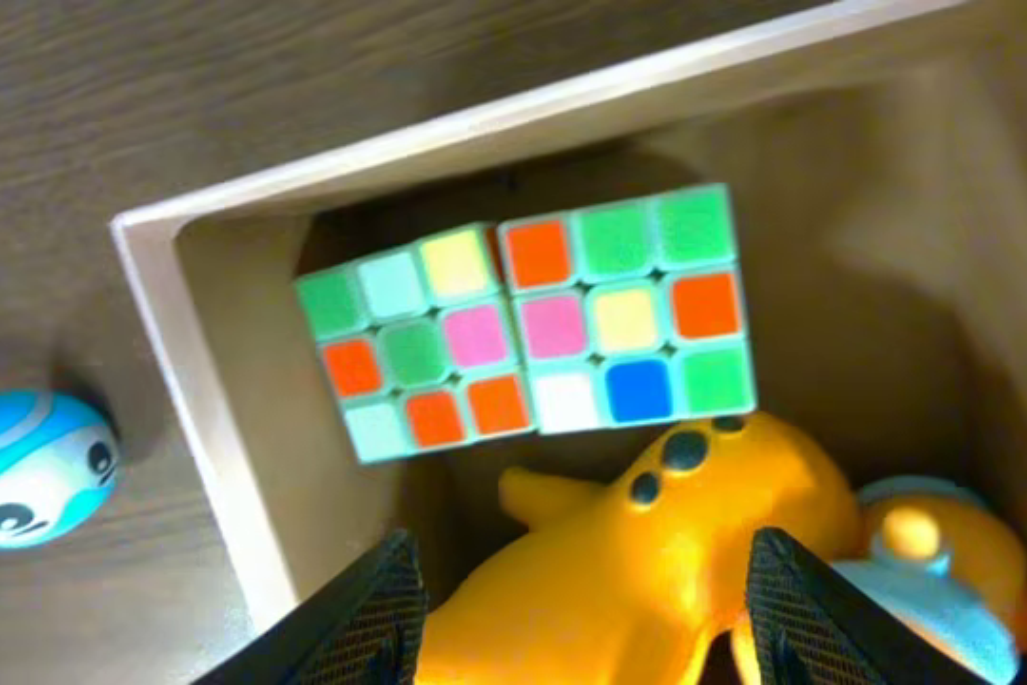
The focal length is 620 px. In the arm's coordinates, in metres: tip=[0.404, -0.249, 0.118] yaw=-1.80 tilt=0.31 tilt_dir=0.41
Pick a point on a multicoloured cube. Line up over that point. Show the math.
Multicoloured cube: pixel (603, 345)
Where the gripper would land: (637, 423)
Gap right in the picture ≈ -0.009 m
Gap up in the picture ≈ 0.020 m
Picture right, in the arm's axes = (cos(yaw), sin(yaw)) = (cos(-1.80), sin(-1.80)) = (-0.227, -0.974)
Picture up, in the arm's axes = (-sin(yaw), cos(yaw)) = (0.974, -0.227)
Move = gap right × picture right + gap up × picture up = -0.009 × (-0.227, -0.974) + 0.020 × (0.974, -0.227) = (0.022, 0.004) m
New position = tip + move = (0.404, -0.249) + (0.022, 0.004) = (0.426, -0.245) m
Length of the move = √(0.022² + 0.004²) = 0.022 m
Lined up before moving (within 0.02 m)? 0.022 ≥ 0.02, so no
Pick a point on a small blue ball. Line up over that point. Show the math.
Small blue ball: pixel (50, 455)
Where the gripper would land: (637, 423)
Gap right in the picture ≈ -0.221 m
Gap up in the picture ≈ -0.038 m
Picture right, in the arm's axes = (cos(yaw), sin(yaw)) = (cos(-1.80), sin(-1.80)) = (-0.227, -0.974)
Picture up, in the arm's axes = (-sin(yaw), cos(yaw)) = (0.974, -0.227)
Move = gap right × picture right + gap up × picture up = -0.221 × (-0.227, -0.974) + (-0.038) × (0.974, -0.227) = (0.013, 0.224) m
New position = tip + move = (0.404, -0.249) + (0.013, 0.224) = (0.417, -0.025) m
Length of the move = √(0.013² + 0.224²) = 0.224 m
Lined up before moving (within 0.02 m)? 0.224 ≥ 0.02, so no
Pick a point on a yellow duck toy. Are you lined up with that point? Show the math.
Yellow duck toy: pixel (600, 606)
Where the gripper would land: (637, 423)
Gap right in the picture ≈ -0.008 m
Gap up in the picture ≈ -0.047 m
Picture right, in the arm's axes = (cos(yaw), sin(yaw)) = (cos(-1.80), sin(-1.80)) = (-0.227, -0.974)
Picture up, in the arm's axes = (-sin(yaw), cos(yaw)) = (0.974, -0.227)
Move = gap right × picture right + gap up × picture up = -0.008 × (-0.227, -0.974) + (-0.047) × (0.974, -0.227) = (-0.044, 0.018) m
New position = tip + move = (0.404, -0.249) + (-0.044, 0.018) = (0.360, -0.231) m
Length of the move = √((-0.044)² + 0.018²) = 0.048 m
Lined up (within 0.02 m)? 0.048 ≥ 0.02, so no
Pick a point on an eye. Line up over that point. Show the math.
Eye: pixel (97, 455)
Where the gripper would land: (637, 423)
Gap right in the picture ≈ -0.218 m
Gap up in the picture ≈ -0.044 m
Picture right, in the arm's axes = (cos(yaw), sin(yaw)) = (cos(-1.80), sin(-1.80)) = (-0.227, -0.974)
Picture up, in the arm's axes = (-sin(yaw), cos(yaw)) = (0.974, -0.227)
Move = gap right × picture right + gap up × picture up = -0.218 × (-0.227, -0.974) + (-0.044) × (0.974, -0.227) = (0.007, 0.222) m
New position = tip + move = (0.404, -0.249) + (0.007, 0.222) = (0.411, -0.027) m
Length of the move = √(0.007² + 0.222²) = 0.222 m
Lined up before moving (within 0.02 m)? 0.222 ≥ 0.02, so no
